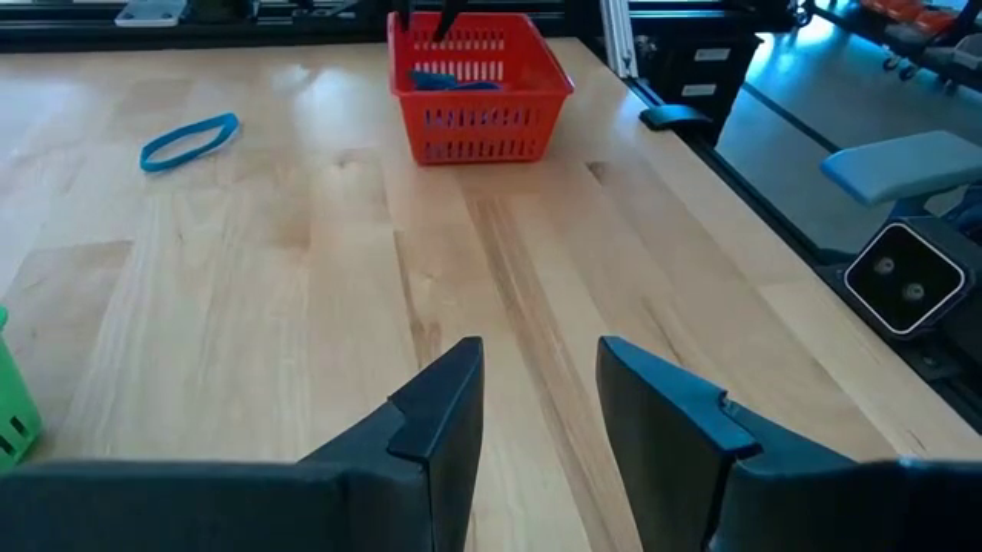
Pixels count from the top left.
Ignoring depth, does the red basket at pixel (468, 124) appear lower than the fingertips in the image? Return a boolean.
false
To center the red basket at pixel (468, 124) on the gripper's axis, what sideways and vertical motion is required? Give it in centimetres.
left 2.8 centimetres and up 4.1 centimetres
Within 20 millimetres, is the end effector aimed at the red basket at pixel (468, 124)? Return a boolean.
false
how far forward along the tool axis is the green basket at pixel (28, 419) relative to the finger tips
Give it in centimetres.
approximately 5.5 centimetres
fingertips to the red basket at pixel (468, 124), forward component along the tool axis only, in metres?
approximately 0.234 metres
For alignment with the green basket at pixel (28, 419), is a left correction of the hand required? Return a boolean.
true
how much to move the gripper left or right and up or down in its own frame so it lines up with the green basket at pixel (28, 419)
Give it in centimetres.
left 18.1 centimetres and down 5.3 centimetres
